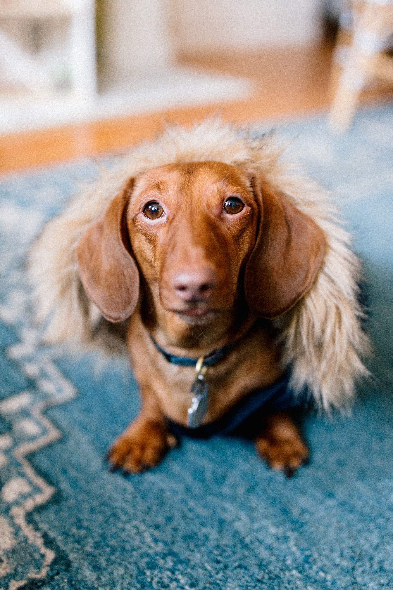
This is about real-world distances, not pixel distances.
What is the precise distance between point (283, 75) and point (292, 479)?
496 cm

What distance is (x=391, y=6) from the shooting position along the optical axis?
292 centimetres

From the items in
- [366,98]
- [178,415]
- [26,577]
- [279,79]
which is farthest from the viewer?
[279,79]

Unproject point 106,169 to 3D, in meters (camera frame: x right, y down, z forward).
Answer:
(-0.20, -0.28, 1.08)

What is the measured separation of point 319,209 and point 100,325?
0.58 metres

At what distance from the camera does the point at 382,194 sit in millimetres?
2418

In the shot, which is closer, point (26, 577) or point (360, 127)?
point (26, 577)

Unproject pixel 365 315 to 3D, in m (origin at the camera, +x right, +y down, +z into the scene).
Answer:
(0.34, 0.04, 0.99)

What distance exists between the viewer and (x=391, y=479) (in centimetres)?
107

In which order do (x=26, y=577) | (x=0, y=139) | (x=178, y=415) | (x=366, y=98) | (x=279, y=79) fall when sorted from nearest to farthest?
1. (x=26, y=577)
2. (x=178, y=415)
3. (x=0, y=139)
4. (x=366, y=98)
5. (x=279, y=79)

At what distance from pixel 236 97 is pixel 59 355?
3352 mm

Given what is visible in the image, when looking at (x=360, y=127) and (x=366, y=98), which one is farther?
(x=366, y=98)

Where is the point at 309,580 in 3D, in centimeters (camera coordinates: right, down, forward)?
(20, 50, 87)

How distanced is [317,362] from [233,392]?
0.19m

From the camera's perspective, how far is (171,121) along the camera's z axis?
1.11m

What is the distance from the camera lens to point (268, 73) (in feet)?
17.1

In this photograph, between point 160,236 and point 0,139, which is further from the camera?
point 0,139

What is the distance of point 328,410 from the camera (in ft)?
3.42

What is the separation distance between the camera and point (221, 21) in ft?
21.4

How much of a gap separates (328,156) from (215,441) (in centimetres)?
216

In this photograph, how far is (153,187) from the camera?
920mm

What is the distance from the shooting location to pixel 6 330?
4.89 feet

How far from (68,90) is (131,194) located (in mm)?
3232
